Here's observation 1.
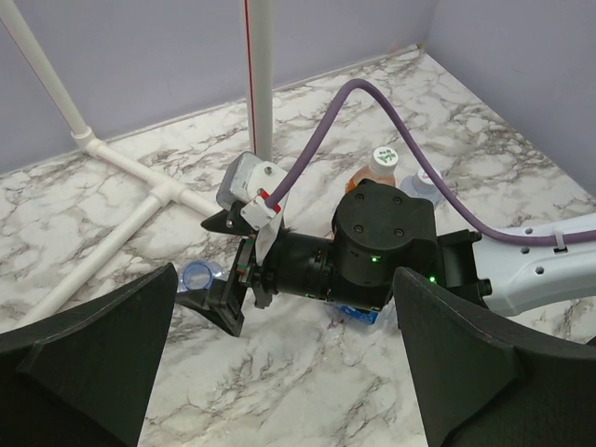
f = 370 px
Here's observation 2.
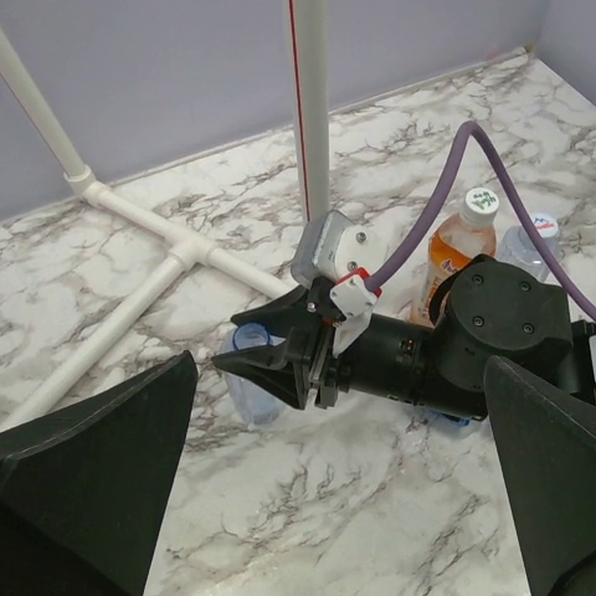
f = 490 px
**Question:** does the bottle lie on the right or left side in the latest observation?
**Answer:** right

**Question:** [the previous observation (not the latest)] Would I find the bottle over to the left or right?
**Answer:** right

